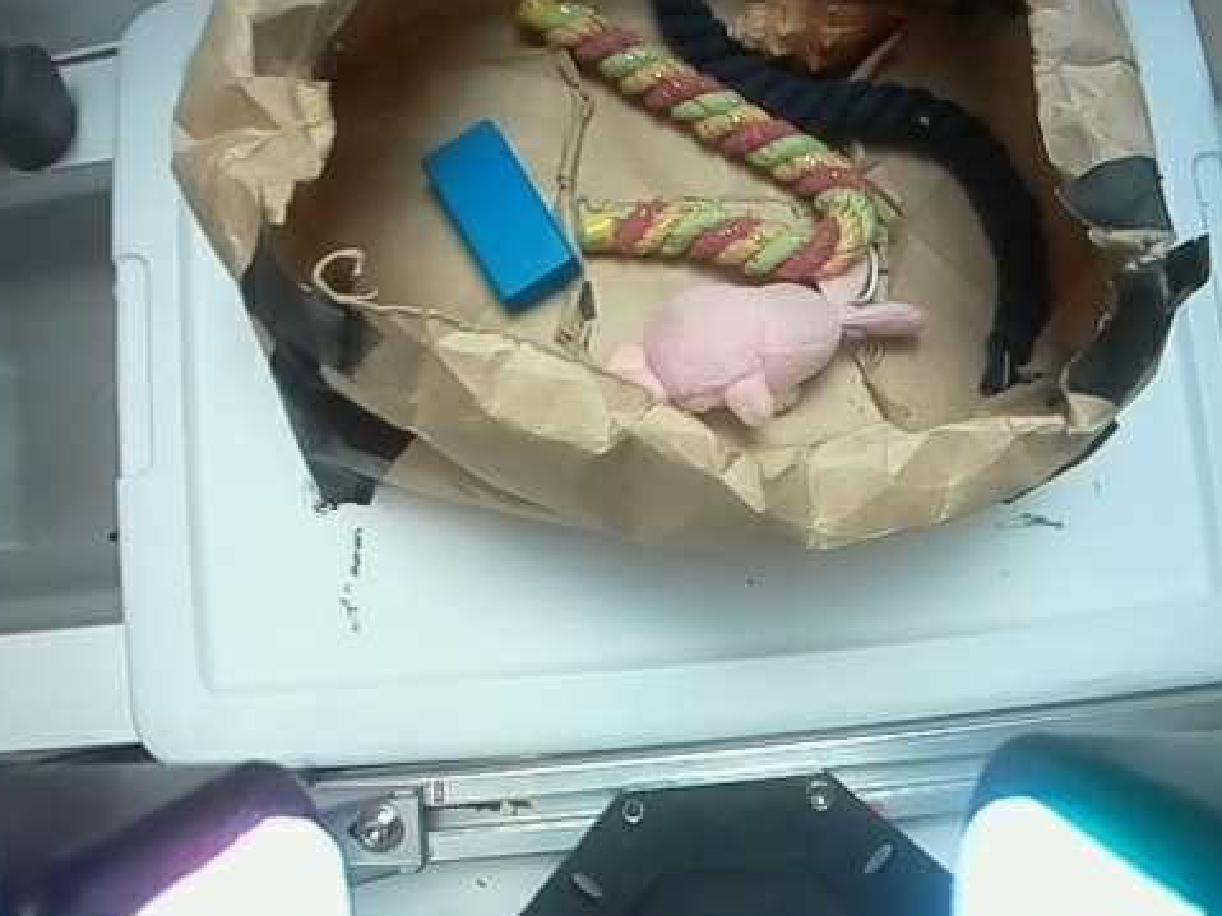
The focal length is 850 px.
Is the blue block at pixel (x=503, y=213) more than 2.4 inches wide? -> no
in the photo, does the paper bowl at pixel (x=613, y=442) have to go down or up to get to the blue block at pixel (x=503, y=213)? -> up
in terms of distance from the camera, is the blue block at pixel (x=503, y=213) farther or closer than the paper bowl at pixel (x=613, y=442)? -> farther
